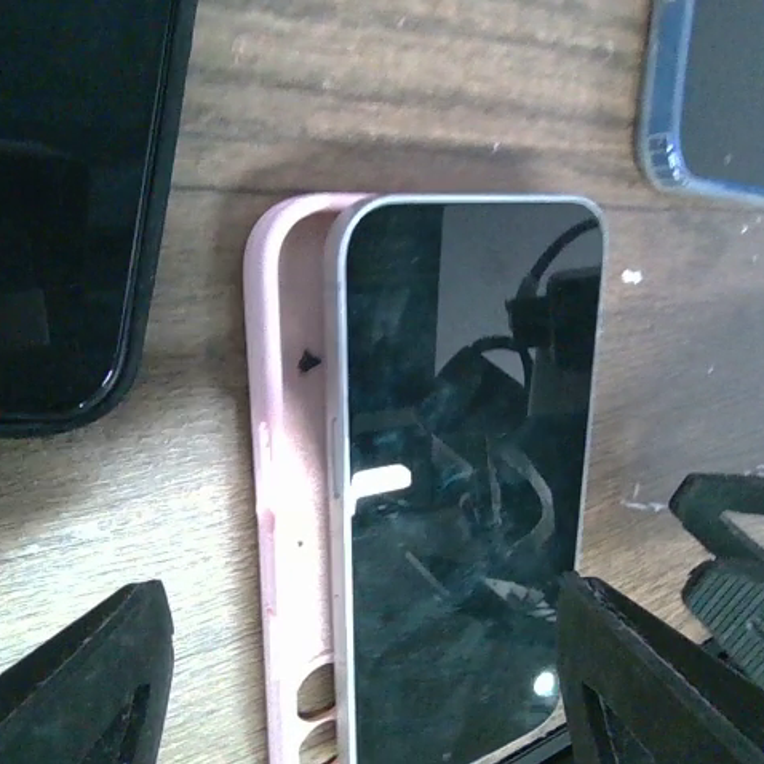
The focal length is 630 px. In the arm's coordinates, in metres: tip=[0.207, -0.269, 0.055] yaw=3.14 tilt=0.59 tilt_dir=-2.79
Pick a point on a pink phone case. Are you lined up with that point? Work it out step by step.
Pink phone case: at (283, 262)
Where the gripper would land: (242, 506)
Gap right in the image ≈ 0.009 m
Gap up in the image ≈ 0.051 m
Image right, in the arm's axes = (cos(yaw), sin(yaw)) = (cos(3.14), sin(3.14)) = (-1.000, 0.002)
Image up, in the arm's axes = (-sin(yaw), cos(yaw)) = (-0.002, -1.000)
Move = gap right · image right + gap up · image up = 0.009 · (-1.000, 0.002) + 0.051 · (-0.002, -1.000) = (-0.009, -0.051) m
Target = tip + move = (0.207, -0.269) + (-0.009, -0.051) = (0.198, -0.320) m
Length of the move = √((-0.009)² + (-0.051)²) = 0.052 m
Lined up (within 0.02 m)? 0.052 ≥ 0.02, so no
